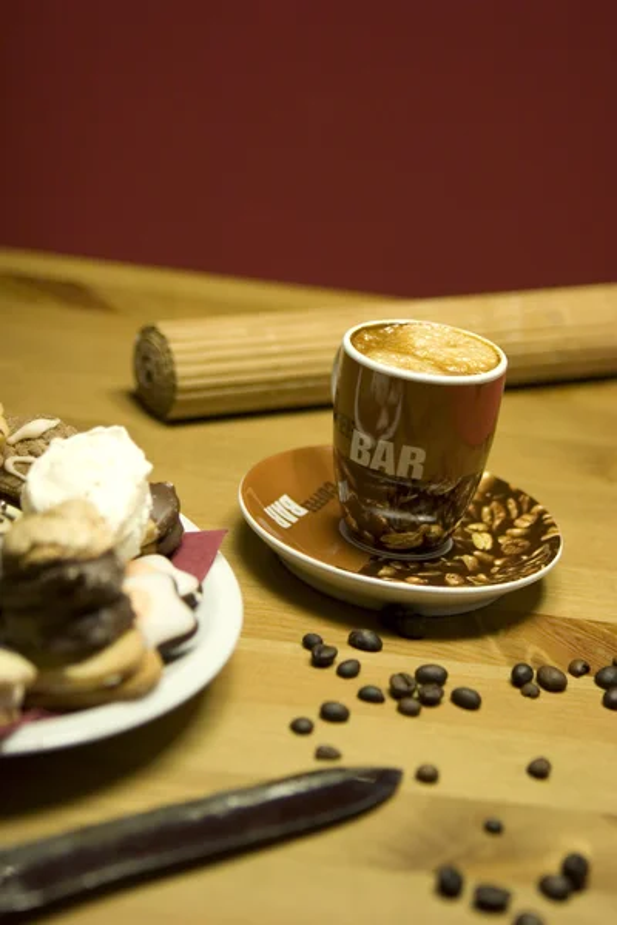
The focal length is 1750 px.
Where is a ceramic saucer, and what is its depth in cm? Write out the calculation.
Location: (378, 581)
Endpoints: (242, 511), (551, 566)
Span in pixels = sqrt((551 - 242)^2 + (566 - 511)^2) = 314 px
True span: about 12.3 cm
Distance from the camera = focal length * true span / span in pixels = 1750 * 12.3 / 314 = 68.6 cm
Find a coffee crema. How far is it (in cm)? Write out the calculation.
Location: (426, 349)
Endpoints: (352, 338), (500, 358)
Span in pixels = sqrt((500 - 352)^2 + (358 - 338)^2) = 149 px
True span: about 5.8 cm
Distance from the camera = focal length * true span / span in pixels = 1750 * 5.8 / 149 = 68.1 cm
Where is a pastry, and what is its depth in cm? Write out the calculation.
Location: (104, 691)
Endpoints: (28, 705), (161, 672)
Span in pixels = sqrt((161 - 28)^2 + (705 - 672)^2) = 137 px
True span: about 4.2 cm
Distance from the camera = focal length * true span / span in pixels = 1750 * 4.2 / 137 = 53.6 cm
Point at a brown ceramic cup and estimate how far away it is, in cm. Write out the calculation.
Location: (411, 443)
Endpoints: (395, 557), (429, 322)
Span in pixels = sqrt((429 - 395)^2 + (557 - 322)^2) = 237 px
True span: about 9.0 cm
Distance from the camera = focal length * true span / span in pixels = 1750 * 9.0 / 237 = 66.5 cm
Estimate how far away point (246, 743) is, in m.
0.584
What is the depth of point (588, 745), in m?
0.604
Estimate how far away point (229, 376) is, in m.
0.828
